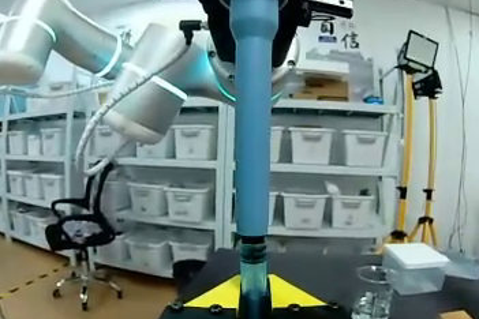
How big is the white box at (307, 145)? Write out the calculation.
Physical size ~ 24.8 cm
Edge pixels: (292, 145), (330, 145)
Size in pixels = 330 - 292 = 38 px
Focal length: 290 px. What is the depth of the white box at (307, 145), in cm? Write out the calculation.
Depth = focal length * physical size / size in pixels = 290 * 24.8 / 38 = 189.3 cm
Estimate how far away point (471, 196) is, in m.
2.117
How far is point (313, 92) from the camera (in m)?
2.040
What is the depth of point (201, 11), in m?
2.404
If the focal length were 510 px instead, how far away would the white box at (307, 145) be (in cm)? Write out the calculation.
Depth = focal length * physical size / size in pixels = 510 * 24.8 / 38 = 332.8 cm
